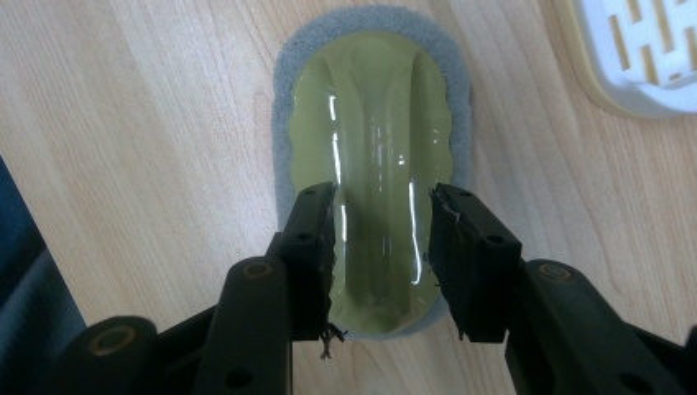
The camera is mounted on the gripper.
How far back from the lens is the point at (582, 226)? About 6.6 inches.
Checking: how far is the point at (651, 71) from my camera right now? About 5.7 inches.
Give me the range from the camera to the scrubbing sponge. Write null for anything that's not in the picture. About 4.7 inches.
